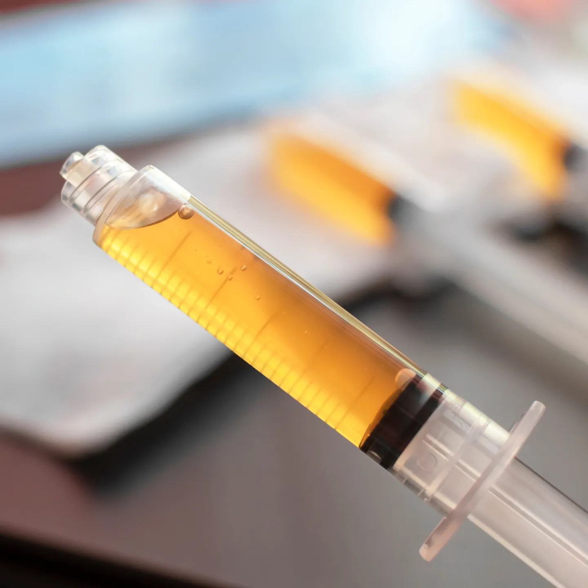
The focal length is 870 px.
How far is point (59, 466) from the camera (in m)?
0.132
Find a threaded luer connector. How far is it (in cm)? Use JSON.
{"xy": [93, 180], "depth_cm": 11.5}
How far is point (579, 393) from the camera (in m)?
0.147
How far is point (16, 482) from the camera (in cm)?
13.1
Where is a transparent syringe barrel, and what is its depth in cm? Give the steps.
Location: (239, 294)
Endpoints: (68, 161), (406, 441)
Span in pixels = sqrt((406 - 68)^2 + (441 - 161)^2) = 439 px
Physical span: about 5.7 cm
Distance from the camera = focal length * physical span / span in pixels = 870 * 5.7 / 439 = 11.3 cm
